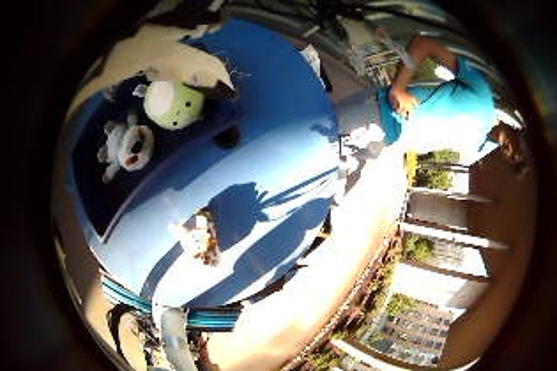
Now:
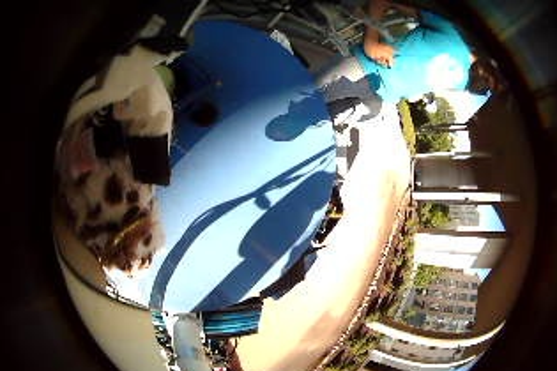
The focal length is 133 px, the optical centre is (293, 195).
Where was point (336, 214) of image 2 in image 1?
[323, 234]
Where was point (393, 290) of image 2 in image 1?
[364, 313]
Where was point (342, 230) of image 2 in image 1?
[326, 248]
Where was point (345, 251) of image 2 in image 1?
[325, 269]
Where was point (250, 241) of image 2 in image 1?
[245, 254]
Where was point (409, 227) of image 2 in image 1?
[391, 255]
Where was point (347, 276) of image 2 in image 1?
[322, 292]
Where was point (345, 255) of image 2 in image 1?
[324, 272]
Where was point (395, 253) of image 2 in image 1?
[372, 278]
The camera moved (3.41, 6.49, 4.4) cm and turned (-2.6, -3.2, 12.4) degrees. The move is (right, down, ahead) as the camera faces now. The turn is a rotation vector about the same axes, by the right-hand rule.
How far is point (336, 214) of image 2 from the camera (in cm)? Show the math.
Match in image 1: (323, 234)
Lens distortion: small
With the camera's turn undone = (323, 234) rotated by (2.6, 3.2, -12.4) degrees = (338, 220)
Shift in y = 220 - 214 = 6 px, too small to triangulate
Estimated depth ~ 135.8 cm
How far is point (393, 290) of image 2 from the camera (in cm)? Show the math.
Match in image 1: (364, 313)
Lens distortion: too large to triangulate
Estimated depth ~ 351.6 cm
